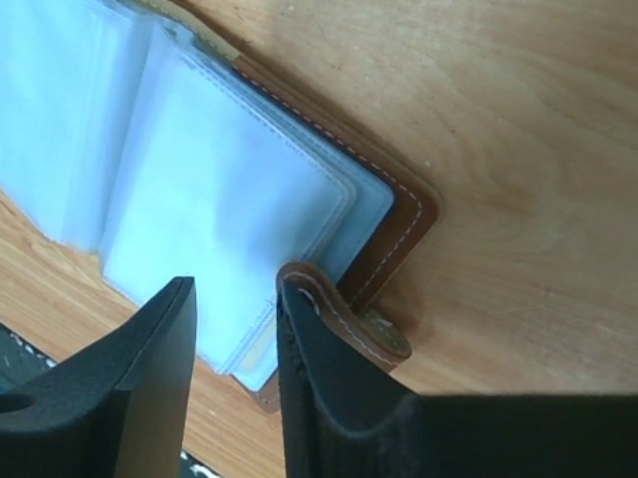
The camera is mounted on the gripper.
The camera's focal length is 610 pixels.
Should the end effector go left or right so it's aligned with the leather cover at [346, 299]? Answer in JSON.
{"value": "right"}

